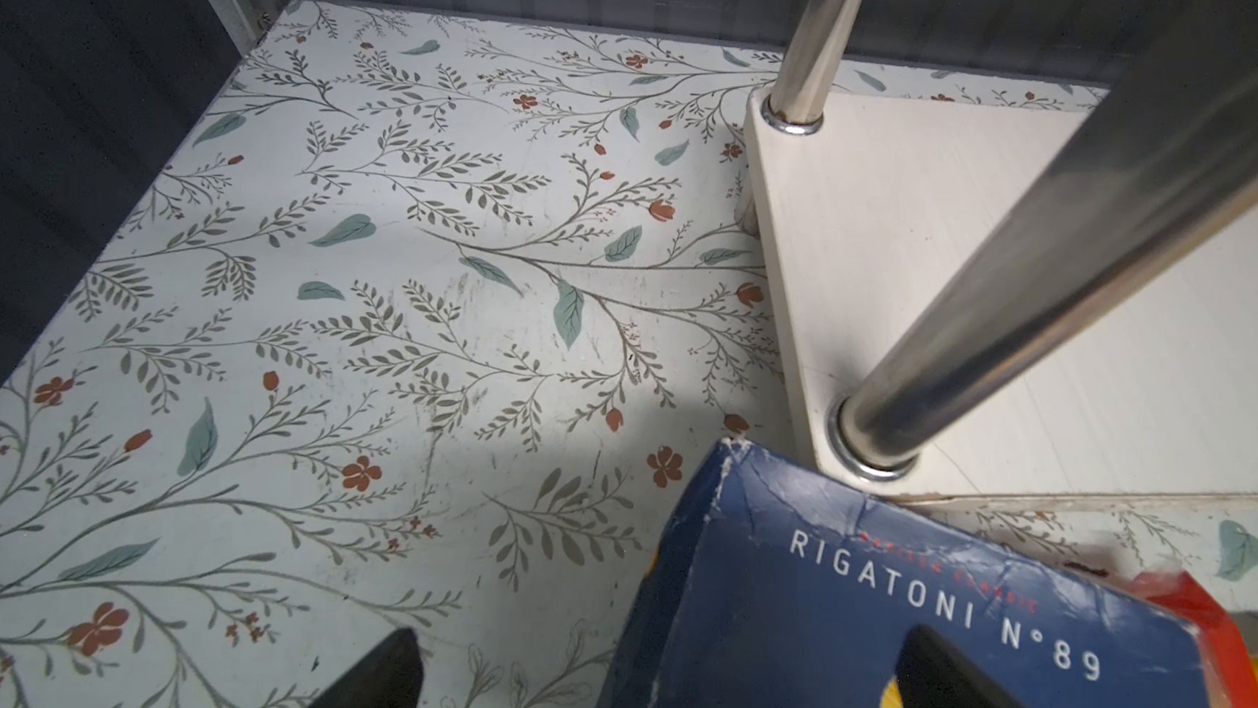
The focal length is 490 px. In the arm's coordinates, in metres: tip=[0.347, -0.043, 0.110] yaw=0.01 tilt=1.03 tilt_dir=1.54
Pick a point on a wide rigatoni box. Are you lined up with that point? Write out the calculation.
Wide rigatoni box: pixel (829, 655)
Spot straight below the gripper: (646, 667)
Error right in the picture ~ 0.048 m
Error up in the picture ~ 0.003 m
Picture right, in the arm's axes = (cos(yaw), sin(yaw)) = (cos(0.01), sin(0.01)) = (1.000, 0.010)
Picture up, in the arm's axes = (-sin(yaw), cos(yaw)) = (-0.010, 1.000)
Move = error right * picture right + error up * picture up = 0.048 * (1.000, 0.010) + 0.003 * (-0.010, 1.000) = (0.048, 0.003) m
Target = tip + move = (0.347, -0.043) + (0.048, 0.003) = (0.395, -0.040) m
Distance to move = sqrt(0.048**2 + 0.003**2) = 0.048 m
Lined up (within 0.02 m)? 0.048 >= 0.02, so no
